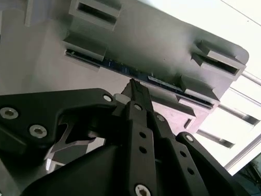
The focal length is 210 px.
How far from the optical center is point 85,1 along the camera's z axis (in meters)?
0.145

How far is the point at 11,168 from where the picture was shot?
0.067 m

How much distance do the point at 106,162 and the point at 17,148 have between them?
3.3 cm

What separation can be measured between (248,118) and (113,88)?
15.5cm

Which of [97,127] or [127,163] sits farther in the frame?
[97,127]

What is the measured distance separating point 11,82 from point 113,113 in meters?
0.142

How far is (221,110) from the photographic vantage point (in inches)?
8.85

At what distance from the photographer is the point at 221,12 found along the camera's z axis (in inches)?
6.92

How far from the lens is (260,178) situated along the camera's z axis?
1035mm

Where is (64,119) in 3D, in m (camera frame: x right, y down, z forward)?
(-0.031, 0.010, 0.094)

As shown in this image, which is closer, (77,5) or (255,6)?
(77,5)

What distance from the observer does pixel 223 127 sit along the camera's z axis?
23.7 centimetres

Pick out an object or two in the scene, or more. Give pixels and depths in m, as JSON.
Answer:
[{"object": "ram", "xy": [157, 82], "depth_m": 0.182}]

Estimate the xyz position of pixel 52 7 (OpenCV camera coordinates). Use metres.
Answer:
(-0.064, -0.074, 0.167)

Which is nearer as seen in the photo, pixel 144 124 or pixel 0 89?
pixel 144 124

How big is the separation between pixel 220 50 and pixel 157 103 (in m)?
0.072

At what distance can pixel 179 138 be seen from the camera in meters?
0.122

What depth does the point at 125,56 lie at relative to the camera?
0.189m
